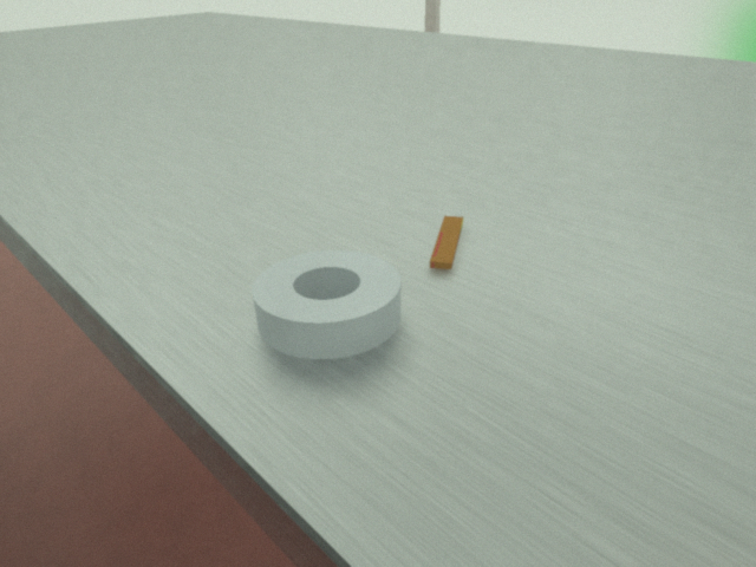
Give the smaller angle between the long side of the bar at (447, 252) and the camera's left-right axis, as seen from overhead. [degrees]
77

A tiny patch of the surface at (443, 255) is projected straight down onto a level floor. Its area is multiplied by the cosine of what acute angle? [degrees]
0

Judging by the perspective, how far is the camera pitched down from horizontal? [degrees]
29

